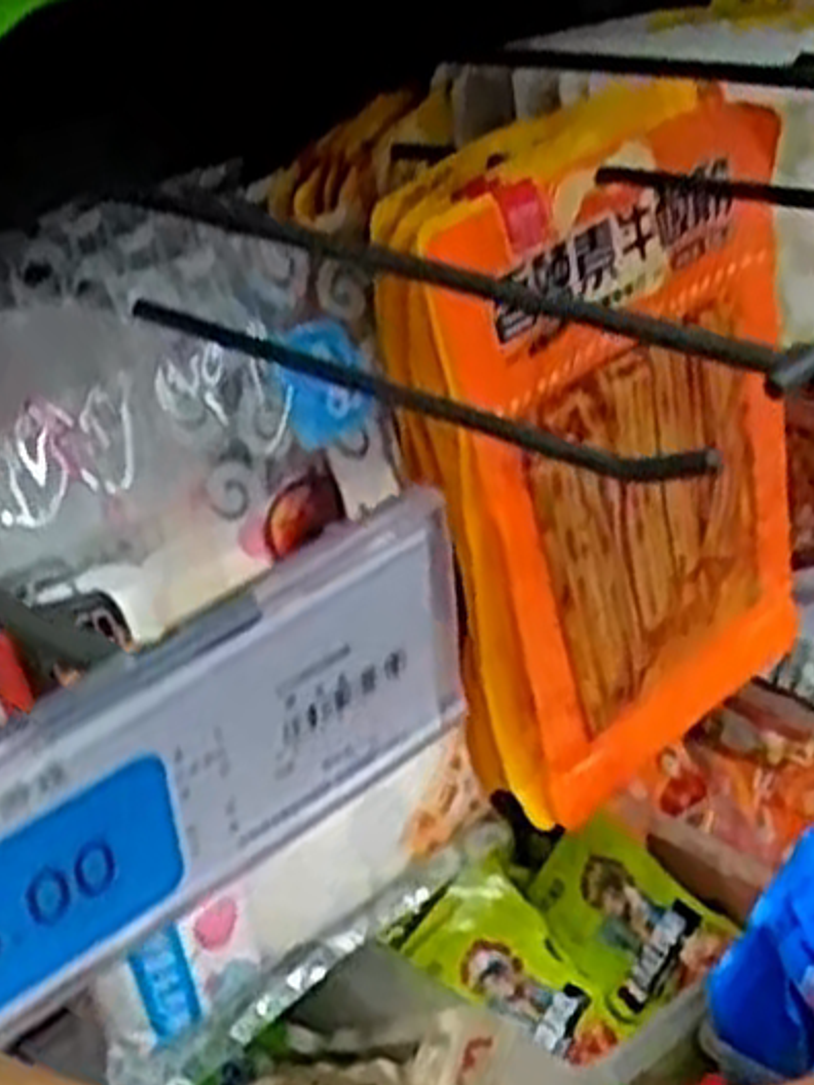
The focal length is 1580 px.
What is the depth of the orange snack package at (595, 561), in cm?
57.5
